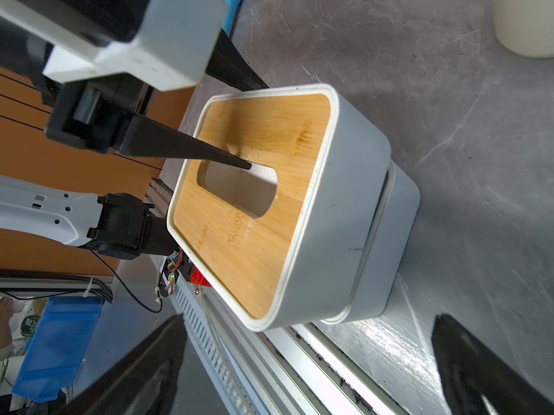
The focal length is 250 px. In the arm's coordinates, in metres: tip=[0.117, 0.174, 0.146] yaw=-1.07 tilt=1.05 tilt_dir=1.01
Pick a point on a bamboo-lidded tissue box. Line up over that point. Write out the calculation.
Bamboo-lidded tissue box: at (271, 227)
Going straight down, the gripper lands at: (428, 313)
Offset right in the picture ≈ -0.034 m
Offset up in the picture ≈ 0.044 m
Picture right, in the arm's axes = (cos(yaw), sin(yaw)) = (cos(-1.07), sin(-1.07)) = (0.480, -0.877)
Picture up, in the arm's axes = (-sin(yaw), cos(yaw)) = (0.877, 0.480)
Move = offset right × picture right + offset up × picture up = -0.034 × (0.480, -0.877) + 0.044 × (0.877, 0.480) = (0.022, 0.051) m
New position = tip + move = (0.117, 0.174) + (0.022, 0.051) = (0.139, 0.225) m
Distance to move = √(0.022² + 0.051²) = 0.056 m
Lined up already (within 0.02 m)? 0.056 ≥ 0.02, so no
